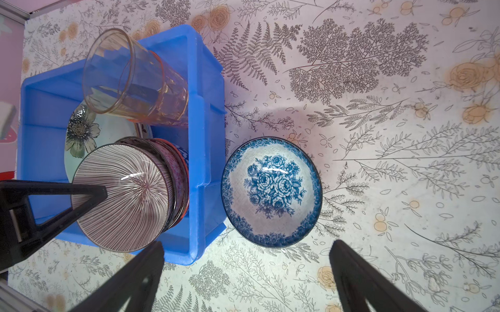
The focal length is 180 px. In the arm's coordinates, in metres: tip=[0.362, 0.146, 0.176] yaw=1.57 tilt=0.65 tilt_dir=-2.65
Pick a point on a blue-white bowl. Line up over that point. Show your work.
Blue-white bowl: at (271, 191)
Going straight down, the gripper lands at: (283, 202)
Error right in the image: about -0.016 m
Error up in the image: about 0.013 m
Image right, in the arm's axes = (cos(yaw), sin(yaw)) = (cos(1.57), sin(1.57)) = (0.001, 1.000)
Image up, in the arm's axes = (-sin(yaw), cos(yaw)) = (-1.000, 0.001)
Move = error right * image right + error up * image up = -0.016 * (0.001, 1.000) + 0.013 * (-1.000, 0.001) = (-0.013, -0.016) m
New position = tip + move = (0.362, 0.146) + (-0.013, -0.016) = (0.349, 0.130) m
Distance to move = sqrt((-0.013)^2 + (-0.016)^2) = 0.021 m
Lined up already (within 0.02 m)? 0.021 >= 0.02, so no
